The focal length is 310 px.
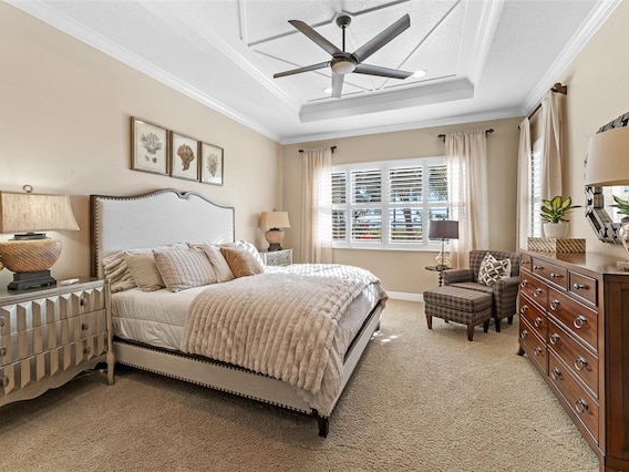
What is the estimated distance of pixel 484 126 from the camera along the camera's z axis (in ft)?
15.6

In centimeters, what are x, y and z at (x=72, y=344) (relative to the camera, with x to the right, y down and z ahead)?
(-170, 76, 211)

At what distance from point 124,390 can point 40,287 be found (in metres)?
0.96

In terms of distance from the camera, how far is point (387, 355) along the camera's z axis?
300cm

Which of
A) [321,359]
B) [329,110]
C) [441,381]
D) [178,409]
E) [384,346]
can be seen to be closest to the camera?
[321,359]

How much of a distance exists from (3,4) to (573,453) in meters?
4.64

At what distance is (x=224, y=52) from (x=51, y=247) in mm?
2394

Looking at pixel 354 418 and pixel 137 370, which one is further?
pixel 137 370

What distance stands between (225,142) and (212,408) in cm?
353

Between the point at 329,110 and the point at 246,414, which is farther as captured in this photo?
the point at 329,110

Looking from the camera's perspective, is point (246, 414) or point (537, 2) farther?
point (537, 2)

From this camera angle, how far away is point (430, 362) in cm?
284

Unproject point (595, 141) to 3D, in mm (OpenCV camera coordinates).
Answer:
(1459, -493, 1649)

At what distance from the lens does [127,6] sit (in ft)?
7.88

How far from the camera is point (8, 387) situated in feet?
5.74

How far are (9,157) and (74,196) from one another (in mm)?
510

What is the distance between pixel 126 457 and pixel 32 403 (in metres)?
1.07

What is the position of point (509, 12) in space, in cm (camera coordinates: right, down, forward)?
(155, -178, 250)

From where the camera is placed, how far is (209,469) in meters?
1.56

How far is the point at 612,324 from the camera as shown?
1.47 m

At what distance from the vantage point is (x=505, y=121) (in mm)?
4650

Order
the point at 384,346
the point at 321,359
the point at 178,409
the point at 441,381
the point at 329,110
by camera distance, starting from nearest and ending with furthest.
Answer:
the point at 321,359, the point at 178,409, the point at 441,381, the point at 384,346, the point at 329,110

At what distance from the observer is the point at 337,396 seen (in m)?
1.86
